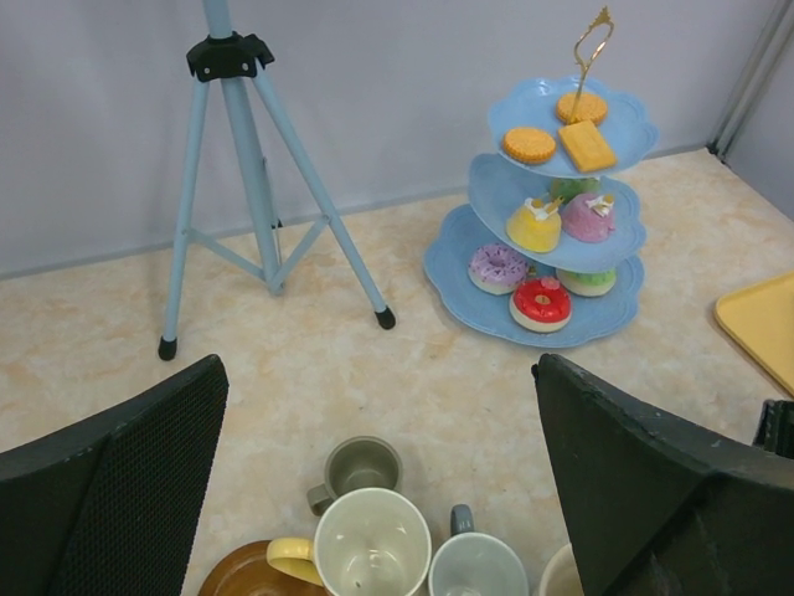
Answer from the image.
Right or left: which direction should I push the yellow cake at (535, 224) to close its gap with the photo's centre line? Format: JSON Answer: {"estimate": "left"}
Tap the red doughnut on its left side, camera view. Does the red doughnut end up farther or closer, relative to the yellow mug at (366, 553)? Format: JSON Answer: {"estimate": "farther"}
Which way, left or right in the camera's view, would the yellow mug move if kicked on the side turned toward the red doughnut? Format: JSON Answer: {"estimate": "left"}
